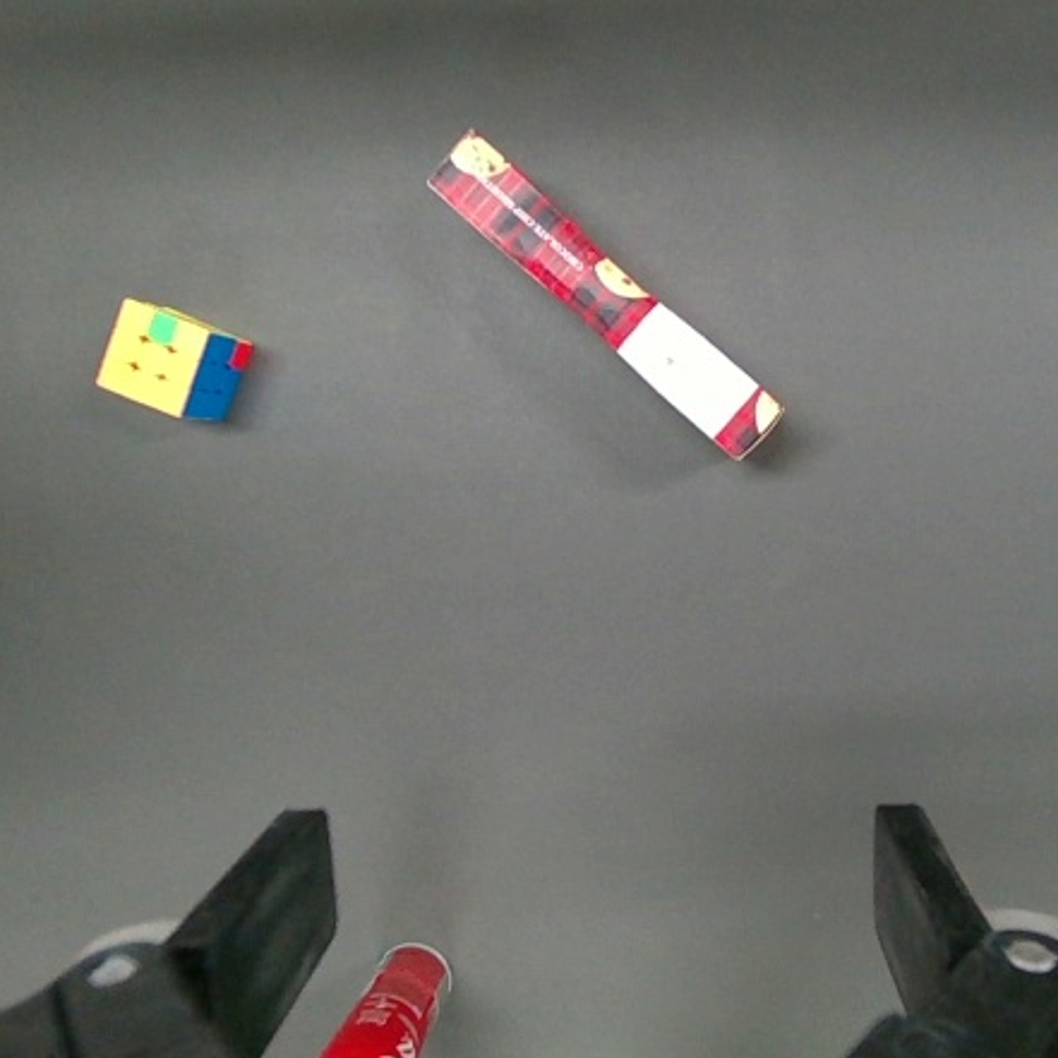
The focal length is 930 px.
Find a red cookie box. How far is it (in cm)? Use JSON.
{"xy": [605, 293], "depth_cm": 51.7}
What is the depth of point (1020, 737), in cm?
60.1
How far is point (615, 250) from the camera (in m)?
0.583
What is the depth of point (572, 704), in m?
0.608
